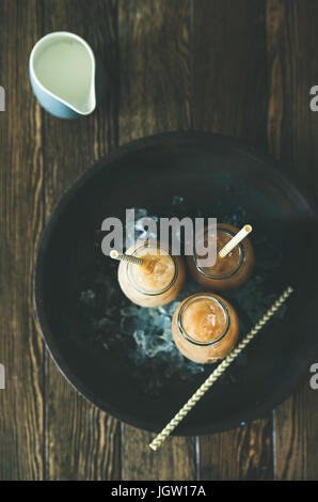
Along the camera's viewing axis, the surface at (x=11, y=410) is 81.2 centimeters out.
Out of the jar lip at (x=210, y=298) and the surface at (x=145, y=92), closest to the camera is the jar lip at (x=210, y=298).
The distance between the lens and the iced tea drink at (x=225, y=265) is 67.7 centimeters.
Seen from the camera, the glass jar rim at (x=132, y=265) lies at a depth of 67.5 centimeters.
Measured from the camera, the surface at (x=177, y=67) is 81.7 centimeters away.
